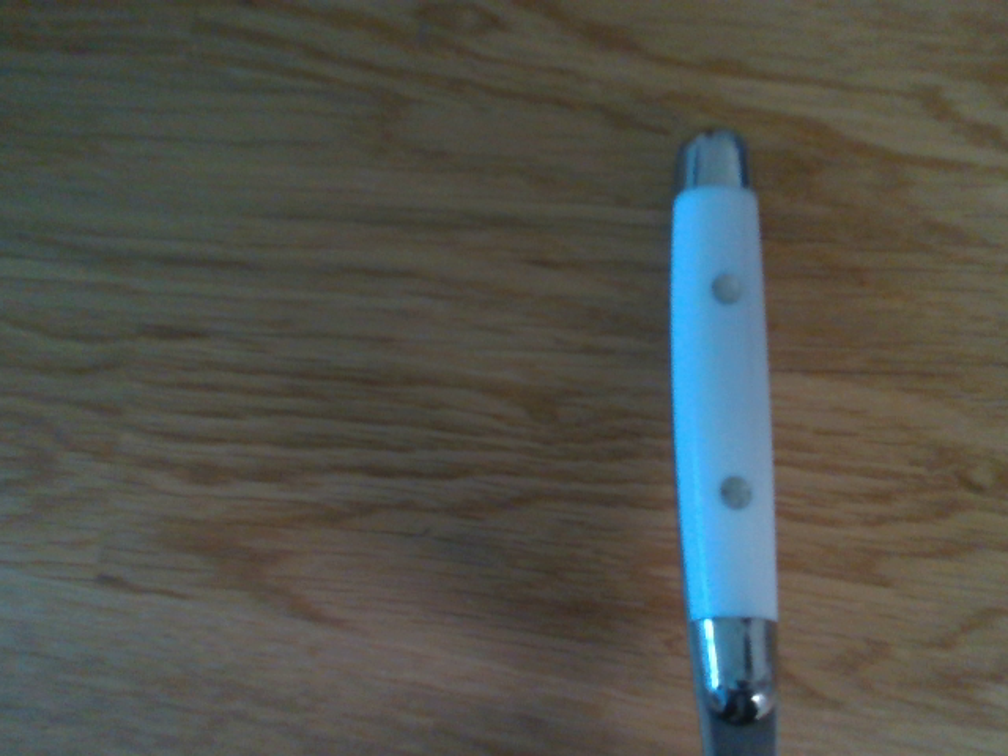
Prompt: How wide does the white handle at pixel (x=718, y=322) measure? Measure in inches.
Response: 0.6 in

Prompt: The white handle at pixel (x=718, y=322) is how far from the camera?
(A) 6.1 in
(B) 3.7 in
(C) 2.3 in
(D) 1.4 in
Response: (A) 6.1 in

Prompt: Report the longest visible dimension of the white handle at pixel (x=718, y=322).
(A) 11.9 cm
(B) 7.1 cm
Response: (B) 7.1 cm

